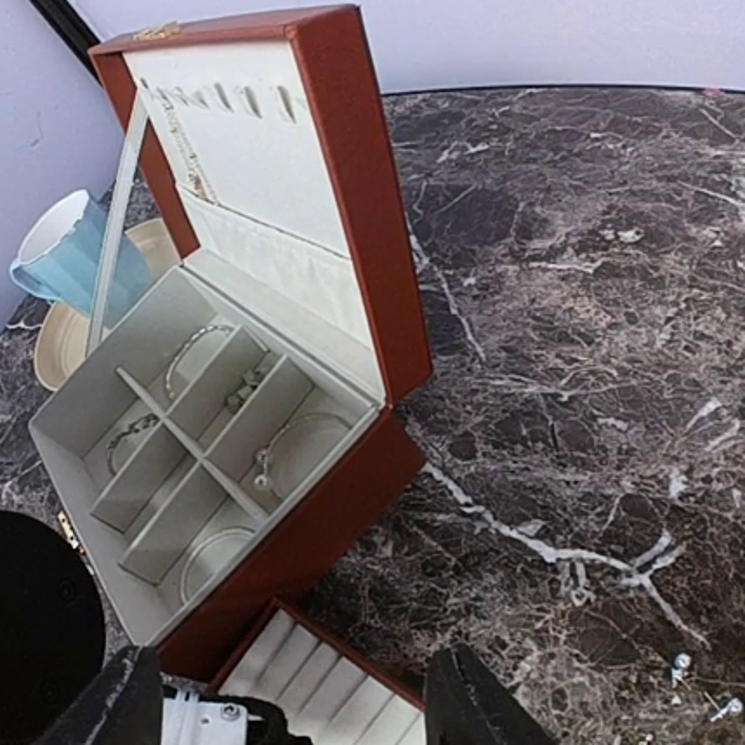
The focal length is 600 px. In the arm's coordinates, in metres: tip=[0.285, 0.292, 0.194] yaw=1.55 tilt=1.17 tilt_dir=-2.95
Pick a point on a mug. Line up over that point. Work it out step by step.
Mug: pixel (54, 266)
Spot straight below the gripper: (485, 723)
Error right in the image ≈ -0.253 m
Error up in the image ≈ 0.326 m
Image right, in the arm's axes = (cos(yaw), sin(yaw)) = (cos(1.55), sin(1.55)) = (0.021, 1.000)
Image up, in the arm's axes = (-sin(yaw), cos(yaw)) = (-1.000, 0.021)
Move = error right · image right + error up · image up = -0.253 · (0.021, 1.000) + 0.326 · (-1.000, 0.021) = (-0.331, -0.246) m
Goal = tip + move = (0.285, 0.292) + (-0.331, -0.246) = (-0.046, 0.046) m
Length of the move = √((-0.331)² + (-0.246)²) = 0.412 m
Lined up already (within 0.02 m)? 0.412 ≥ 0.02, so no
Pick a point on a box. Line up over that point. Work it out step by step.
Box: pixel (290, 297)
Spot straight below the gripper: (485, 723)
Error right in the image ≈ -0.061 m
Error up in the image ≈ 0.229 m
Image right, in the arm's axes = (cos(yaw), sin(yaw)) = (cos(1.55), sin(1.55)) = (0.021, 1.000)
Image up, in the arm's axes = (-sin(yaw), cos(yaw)) = (-1.000, 0.021)
Move = error right · image right + error up · image up = -0.061 · (0.021, 1.000) + 0.229 · (-1.000, 0.021) = (-0.230, -0.056) m
Goal = tip + move = (0.285, 0.292) + (-0.230, -0.056) = (0.055, 0.236) m
Length of the move = √((-0.230)² + (-0.056)²) = 0.237 m
Lined up already (within 0.02 m)? 0.237 ≥ 0.02, so no
